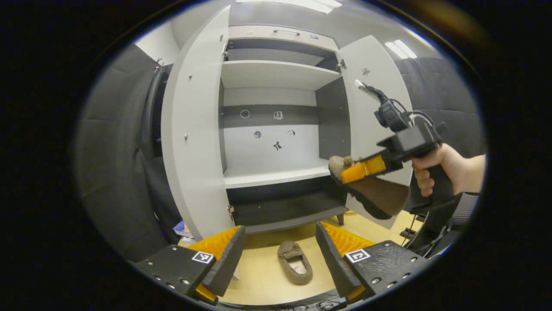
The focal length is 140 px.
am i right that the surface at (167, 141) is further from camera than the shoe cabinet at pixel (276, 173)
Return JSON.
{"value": false}
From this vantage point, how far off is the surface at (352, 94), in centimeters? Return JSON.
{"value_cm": 43.8}
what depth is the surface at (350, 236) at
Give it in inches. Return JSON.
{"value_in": 3.6}
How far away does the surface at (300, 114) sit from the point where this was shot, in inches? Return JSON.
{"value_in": 26.6}
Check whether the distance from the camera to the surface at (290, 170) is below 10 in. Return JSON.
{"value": false}
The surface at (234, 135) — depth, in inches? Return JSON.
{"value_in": 23.9}
